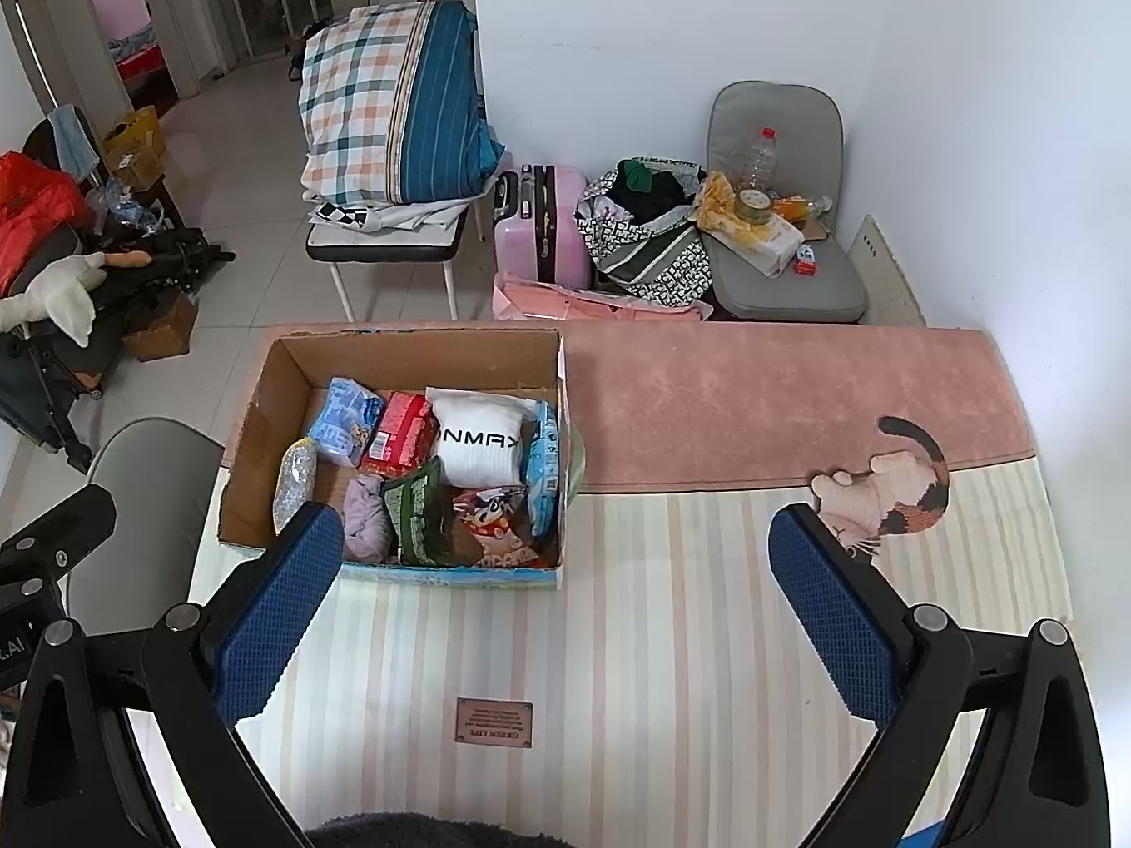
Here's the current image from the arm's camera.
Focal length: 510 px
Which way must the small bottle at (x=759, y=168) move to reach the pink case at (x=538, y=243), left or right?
left

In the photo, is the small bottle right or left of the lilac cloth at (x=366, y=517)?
right

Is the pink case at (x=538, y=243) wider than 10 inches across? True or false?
false

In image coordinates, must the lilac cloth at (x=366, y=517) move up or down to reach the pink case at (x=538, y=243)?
up

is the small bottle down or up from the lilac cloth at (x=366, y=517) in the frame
up

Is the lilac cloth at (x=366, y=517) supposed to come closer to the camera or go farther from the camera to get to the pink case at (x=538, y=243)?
farther

